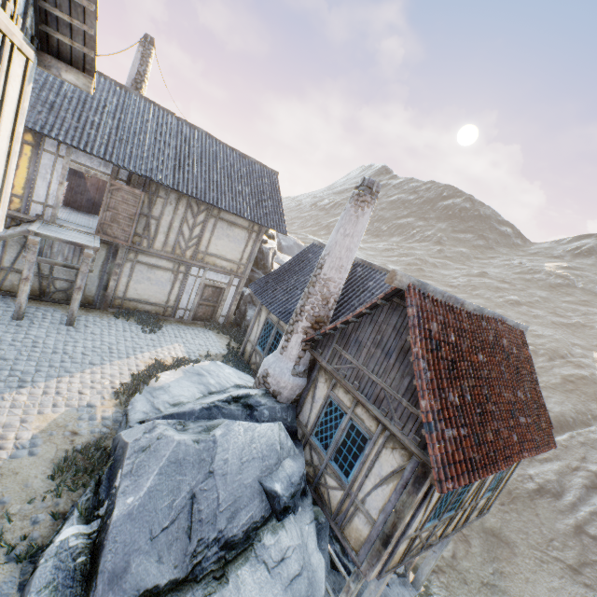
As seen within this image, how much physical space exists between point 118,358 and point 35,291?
468cm

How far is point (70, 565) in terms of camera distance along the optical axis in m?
4.45

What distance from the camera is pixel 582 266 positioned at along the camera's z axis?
7488cm

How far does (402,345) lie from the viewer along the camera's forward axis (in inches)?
254

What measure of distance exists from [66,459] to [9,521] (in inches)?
48.4

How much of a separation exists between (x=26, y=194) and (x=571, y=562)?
34.8m

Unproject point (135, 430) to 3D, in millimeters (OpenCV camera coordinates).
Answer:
(-3474, 2817, 6371)

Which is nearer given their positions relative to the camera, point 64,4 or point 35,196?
point 64,4

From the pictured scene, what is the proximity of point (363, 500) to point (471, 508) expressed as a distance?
13.8 ft

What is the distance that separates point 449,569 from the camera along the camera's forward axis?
1777 cm

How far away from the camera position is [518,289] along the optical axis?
61312 millimetres

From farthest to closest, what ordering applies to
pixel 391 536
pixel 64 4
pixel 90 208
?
pixel 90 208
pixel 391 536
pixel 64 4

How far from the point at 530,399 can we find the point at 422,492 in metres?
5.87

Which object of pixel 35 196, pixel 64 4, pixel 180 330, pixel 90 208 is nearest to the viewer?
pixel 64 4

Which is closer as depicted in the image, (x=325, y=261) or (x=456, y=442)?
(x=456, y=442)

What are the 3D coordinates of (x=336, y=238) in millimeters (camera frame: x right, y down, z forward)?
(1049, -1671, 8289)

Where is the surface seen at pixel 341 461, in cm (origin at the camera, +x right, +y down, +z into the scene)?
(106, 397, 729)

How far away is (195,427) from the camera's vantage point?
6.54 m

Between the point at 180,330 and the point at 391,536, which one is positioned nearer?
the point at 391,536

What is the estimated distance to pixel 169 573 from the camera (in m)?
4.70

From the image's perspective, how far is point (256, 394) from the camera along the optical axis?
823 cm

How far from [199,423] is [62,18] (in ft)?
25.4

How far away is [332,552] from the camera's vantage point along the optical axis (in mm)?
8773
